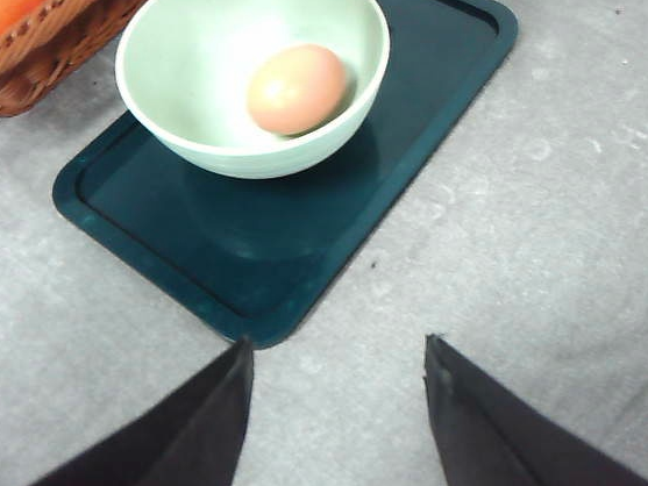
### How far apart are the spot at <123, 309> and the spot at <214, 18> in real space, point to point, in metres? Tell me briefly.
Just about 0.167 m.

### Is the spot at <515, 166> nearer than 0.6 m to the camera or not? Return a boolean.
true

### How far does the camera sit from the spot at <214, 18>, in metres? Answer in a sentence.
It's roughly 0.295 m from the lens.

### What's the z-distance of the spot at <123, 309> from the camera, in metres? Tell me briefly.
0.269 m, roughly.

